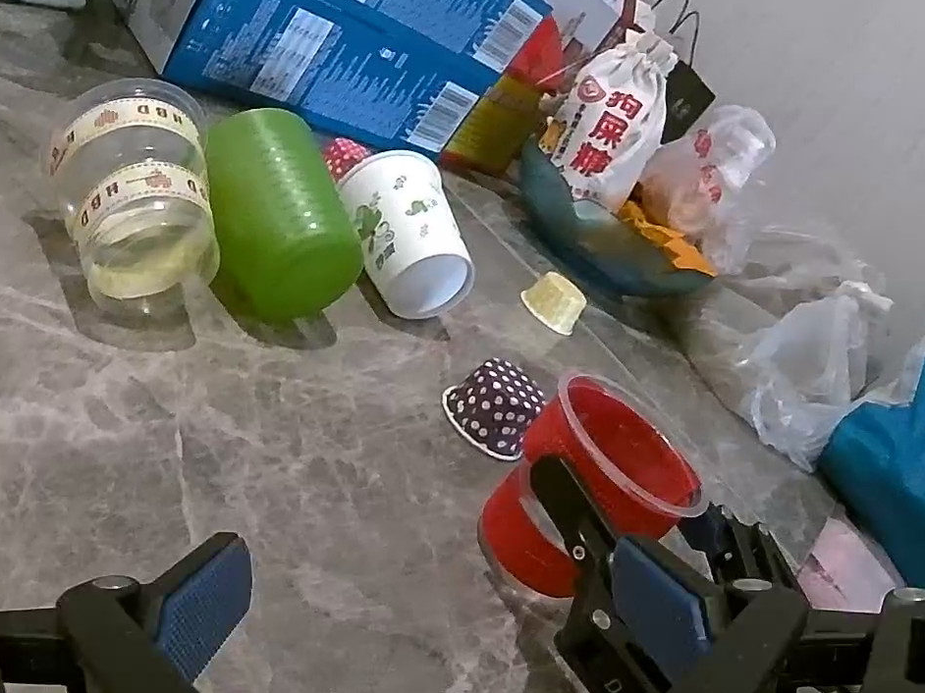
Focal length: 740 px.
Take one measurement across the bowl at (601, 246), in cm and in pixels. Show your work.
Physical span ≈ 19.0 cm
Opposite edges: (515, 177), (668, 299)
Apparent span = √((668 − 515)² + (299 − 177)²) = 196 px
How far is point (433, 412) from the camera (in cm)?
34.4
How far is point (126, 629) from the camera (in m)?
0.084
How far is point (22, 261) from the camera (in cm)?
24.7
